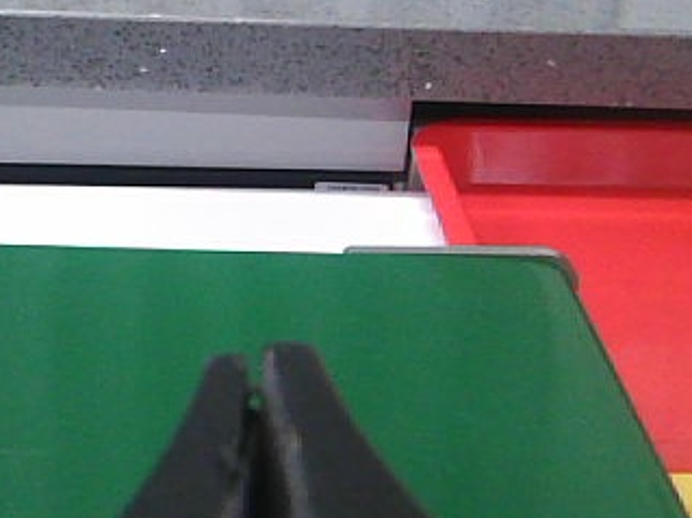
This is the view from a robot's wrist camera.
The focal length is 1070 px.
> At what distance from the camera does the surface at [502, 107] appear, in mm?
Approximately 538mm.
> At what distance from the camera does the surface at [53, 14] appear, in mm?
Approximately 479mm.
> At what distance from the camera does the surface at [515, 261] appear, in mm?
Approximately 366mm.
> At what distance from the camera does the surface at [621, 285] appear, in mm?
Approximately 488mm.
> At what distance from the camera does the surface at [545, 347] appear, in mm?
Approximately 327mm.
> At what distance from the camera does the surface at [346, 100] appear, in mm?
Approximately 524mm.
